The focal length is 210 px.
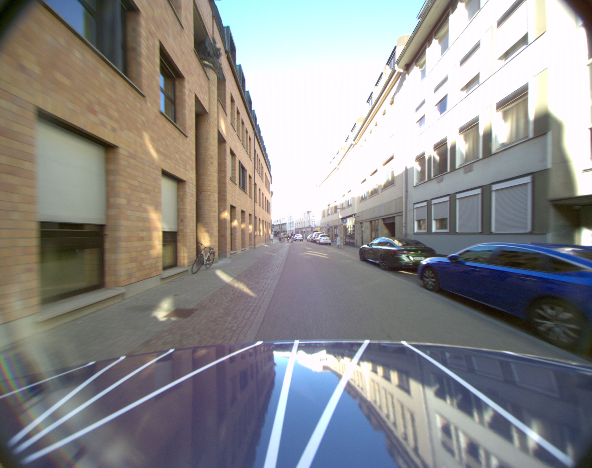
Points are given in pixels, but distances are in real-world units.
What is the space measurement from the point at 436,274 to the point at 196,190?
33.3ft

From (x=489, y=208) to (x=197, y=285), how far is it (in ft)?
33.6

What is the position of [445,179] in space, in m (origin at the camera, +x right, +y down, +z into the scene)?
(6.65, -2.52, 9.31)

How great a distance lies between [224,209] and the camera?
1279 cm

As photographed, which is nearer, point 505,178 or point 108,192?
point 108,192

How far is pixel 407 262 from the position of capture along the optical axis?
25.6ft

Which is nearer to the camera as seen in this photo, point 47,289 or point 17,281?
point 17,281

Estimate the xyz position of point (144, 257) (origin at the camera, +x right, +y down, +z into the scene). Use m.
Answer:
(-4.03, 0.55, 5.49)

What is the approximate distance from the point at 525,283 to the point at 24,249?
7603 mm

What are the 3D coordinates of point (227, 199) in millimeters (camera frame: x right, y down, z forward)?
(-4358, -2305, 13005)

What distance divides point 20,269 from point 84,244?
4.73ft

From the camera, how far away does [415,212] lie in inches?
463

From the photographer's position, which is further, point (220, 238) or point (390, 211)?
point (390, 211)

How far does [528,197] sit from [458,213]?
2604mm

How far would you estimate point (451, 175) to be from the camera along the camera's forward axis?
29.4 ft

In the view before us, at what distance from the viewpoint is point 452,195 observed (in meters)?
8.94

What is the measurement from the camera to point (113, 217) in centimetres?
458

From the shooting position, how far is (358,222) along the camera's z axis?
23040 millimetres

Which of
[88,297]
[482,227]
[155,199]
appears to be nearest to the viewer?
[88,297]

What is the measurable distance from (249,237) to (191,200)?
445 inches

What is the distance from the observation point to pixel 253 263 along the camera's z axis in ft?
38.2

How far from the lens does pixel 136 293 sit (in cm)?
520

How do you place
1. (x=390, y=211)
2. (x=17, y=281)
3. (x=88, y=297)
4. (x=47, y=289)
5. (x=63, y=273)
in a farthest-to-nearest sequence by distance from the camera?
1. (x=390, y=211)
2. (x=88, y=297)
3. (x=63, y=273)
4. (x=47, y=289)
5. (x=17, y=281)
